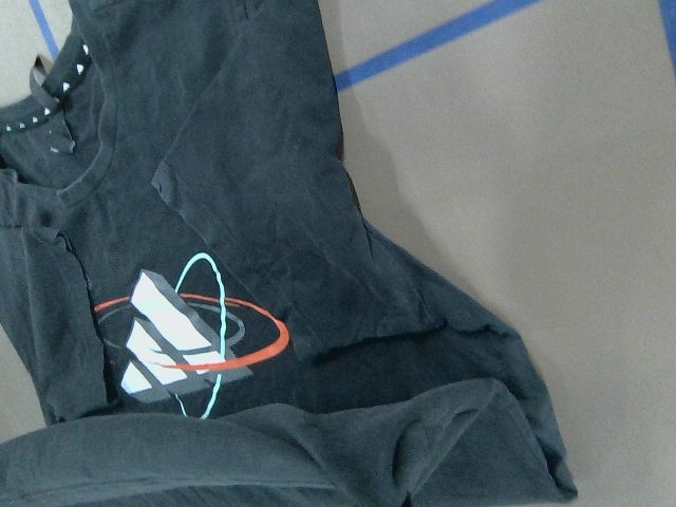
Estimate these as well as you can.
closest between the surface at (536, 457) and the surface at (238, 296): the surface at (536, 457)
the surface at (153, 88) to the surface at (47, 245) straight line: 198 millimetres
excess range of the surface at (47, 245) relative to the surface at (514, 376): 153 millimetres
